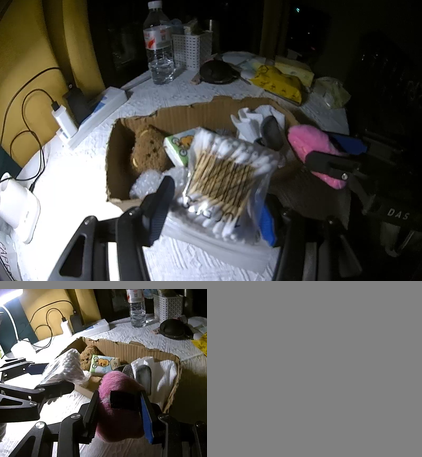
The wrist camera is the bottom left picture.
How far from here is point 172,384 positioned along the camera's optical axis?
0.603 ft

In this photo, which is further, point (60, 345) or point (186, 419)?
point (60, 345)

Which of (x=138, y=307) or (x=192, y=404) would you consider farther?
(x=138, y=307)

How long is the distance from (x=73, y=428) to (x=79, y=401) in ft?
0.67

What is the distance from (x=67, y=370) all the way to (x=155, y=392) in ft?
0.46

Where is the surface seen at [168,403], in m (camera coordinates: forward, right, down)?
(0.149, 0.088, 0.044)

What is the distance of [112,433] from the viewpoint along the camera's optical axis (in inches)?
3.86

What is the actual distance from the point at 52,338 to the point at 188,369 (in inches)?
20.81

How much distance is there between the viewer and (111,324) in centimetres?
49.7

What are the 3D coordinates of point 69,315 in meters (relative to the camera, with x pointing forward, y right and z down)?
(0.437, -0.138, -0.223)

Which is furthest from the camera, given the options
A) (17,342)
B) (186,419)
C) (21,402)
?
(17,342)

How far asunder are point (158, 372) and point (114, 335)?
266 mm

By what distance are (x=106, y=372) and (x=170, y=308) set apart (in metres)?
0.35

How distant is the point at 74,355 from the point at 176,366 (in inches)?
6.96

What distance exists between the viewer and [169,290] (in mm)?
328

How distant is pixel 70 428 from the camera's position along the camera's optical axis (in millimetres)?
70

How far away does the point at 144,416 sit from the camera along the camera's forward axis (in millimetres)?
88

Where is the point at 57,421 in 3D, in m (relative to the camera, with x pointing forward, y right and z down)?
(0.242, -0.102, 0.107)

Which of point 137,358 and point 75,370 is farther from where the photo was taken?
point 137,358

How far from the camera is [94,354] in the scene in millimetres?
304

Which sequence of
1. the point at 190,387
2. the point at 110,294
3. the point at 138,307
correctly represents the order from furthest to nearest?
the point at 110,294, the point at 138,307, the point at 190,387

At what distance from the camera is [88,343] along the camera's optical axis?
329mm

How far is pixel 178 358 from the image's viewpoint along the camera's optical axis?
198 millimetres
